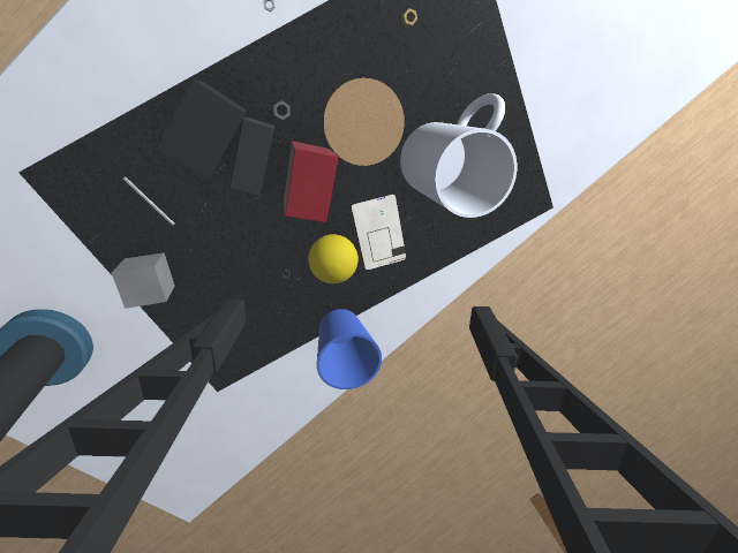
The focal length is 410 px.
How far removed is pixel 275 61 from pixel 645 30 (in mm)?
423

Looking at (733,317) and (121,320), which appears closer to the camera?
(121,320)

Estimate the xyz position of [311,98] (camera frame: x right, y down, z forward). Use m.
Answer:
(-0.060, -0.186, 0.426)

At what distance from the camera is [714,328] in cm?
198.1

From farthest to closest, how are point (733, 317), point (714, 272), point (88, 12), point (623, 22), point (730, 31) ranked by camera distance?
point (733, 317) → point (714, 272) → point (730, 31) → point (623, 22) → point (88, 12)

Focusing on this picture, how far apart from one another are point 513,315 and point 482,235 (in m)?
1.26

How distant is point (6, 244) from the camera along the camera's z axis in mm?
421

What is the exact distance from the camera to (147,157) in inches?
16.35

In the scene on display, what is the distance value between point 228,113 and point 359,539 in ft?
7.32

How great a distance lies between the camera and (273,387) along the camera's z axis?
1.827ft

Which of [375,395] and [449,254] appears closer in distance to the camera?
[449,254]

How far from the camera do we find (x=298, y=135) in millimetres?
437

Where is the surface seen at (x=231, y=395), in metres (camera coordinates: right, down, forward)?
(-0.185, 0.160, 0.548)

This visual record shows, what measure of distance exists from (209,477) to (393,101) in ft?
1.86

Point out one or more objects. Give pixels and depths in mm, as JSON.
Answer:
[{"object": "mug", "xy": [466, 165], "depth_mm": 476}, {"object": "coaster", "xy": [363, 121], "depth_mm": 441}, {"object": "box", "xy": [309, 182], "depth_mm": 389}, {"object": "ball", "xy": [332, 258], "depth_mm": 442}, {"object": "cup", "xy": [347, 353], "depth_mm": 529}, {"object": "card", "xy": [379, 232], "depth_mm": 498}]

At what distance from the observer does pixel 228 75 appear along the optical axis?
402 mm

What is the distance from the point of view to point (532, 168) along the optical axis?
0.51m

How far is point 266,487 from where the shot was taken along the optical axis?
178.2 centimetres
